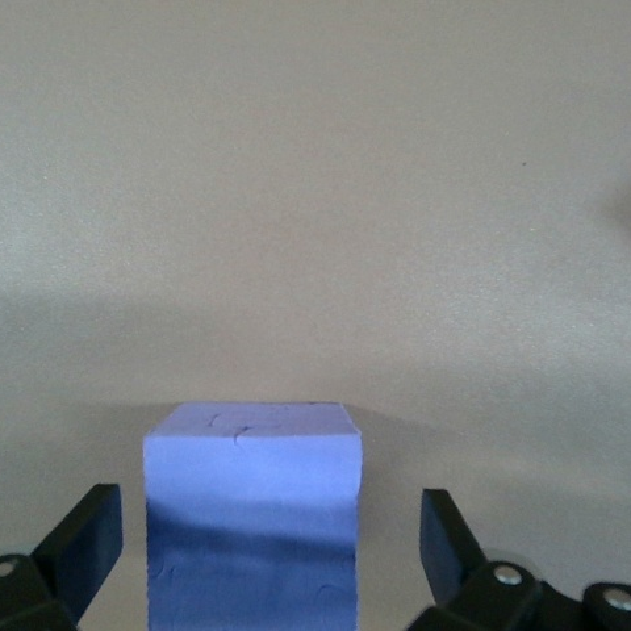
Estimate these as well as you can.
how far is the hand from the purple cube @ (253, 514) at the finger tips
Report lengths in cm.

2.4 centimeters

